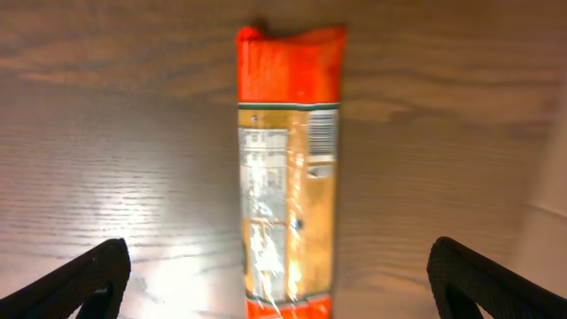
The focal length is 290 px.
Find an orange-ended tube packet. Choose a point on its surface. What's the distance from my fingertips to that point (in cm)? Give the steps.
Where the fingertips would meet: at (280, 263), depth ≈ 9.5 cm
Orange-ended tube packet: at (290, 66), depth ≈ 22.6 cm
Forward = object depth − fingertip depth = 22.6 − 9.5 = 13.1 cm
Right of the fingertips ≈ 0.7 cm
Down from the fingertips ≈ -10.7 cm
Total distance = √(forward² + right² + down²) = √(13.1² + 0.7² + (-10.7)²) = 16.9 cm
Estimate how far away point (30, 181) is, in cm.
25.6
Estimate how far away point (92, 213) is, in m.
0.267
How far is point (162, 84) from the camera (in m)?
0.250
